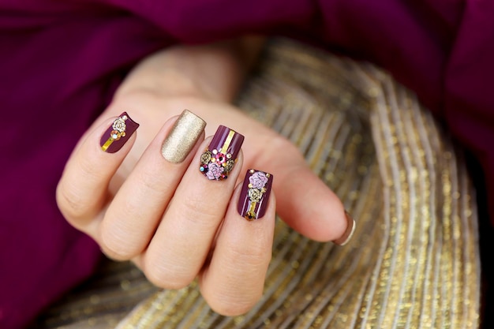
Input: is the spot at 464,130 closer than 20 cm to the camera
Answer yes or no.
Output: No
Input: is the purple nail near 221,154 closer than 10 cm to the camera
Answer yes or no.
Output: No
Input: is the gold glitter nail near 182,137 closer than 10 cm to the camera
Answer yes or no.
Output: No
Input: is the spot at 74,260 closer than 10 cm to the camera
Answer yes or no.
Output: No
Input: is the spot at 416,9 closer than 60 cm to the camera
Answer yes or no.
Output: Yes
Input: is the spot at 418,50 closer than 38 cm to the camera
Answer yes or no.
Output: Yes
